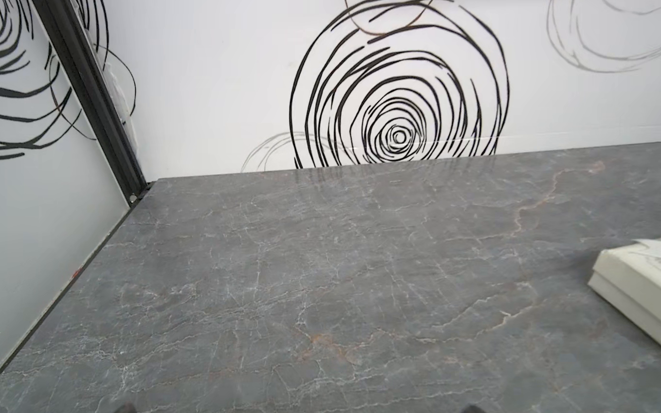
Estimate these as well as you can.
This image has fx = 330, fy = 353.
Of the point at (x=296, y=398) and the point at (x=243, y=273), the one farther from the camera is the point at (x=243, y=273).
A straight line from the point at (x=501, y=97) to the point at (x=243, y=273) would be 0.426 metres long.
Relative to the camera, the point at (x=16, y=308) sits at a depth of 0.306 metres.
The depth at the point at (x=501, y=97) is 0.499 metres.
The point at (x=437, y=216) lies at roughly 0.379 metres from the camera.
The real-world distance between the point at (x=437, y=216) and the point at (x=341, y=65) is approximately 0.240 metres.
Comparing how far the point at (x=341, y=65) and the point at (x=177, y=227) are from the camera, the nearer is the point at (x=177, y=227).
The Euclidean distance from the point at (x=16, y=308) to the point at (x=177, y=227) measures 0.177 metres.
